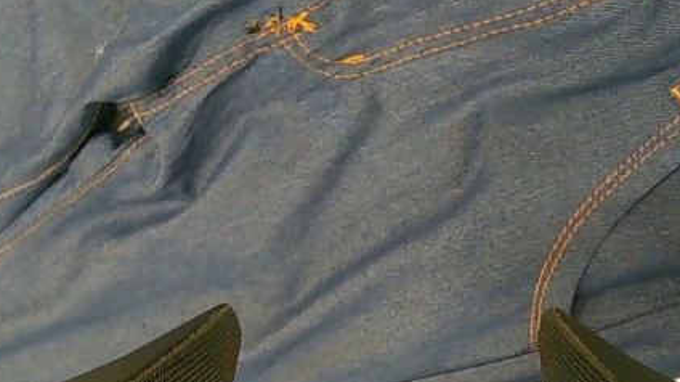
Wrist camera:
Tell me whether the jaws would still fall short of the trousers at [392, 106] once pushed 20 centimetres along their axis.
No

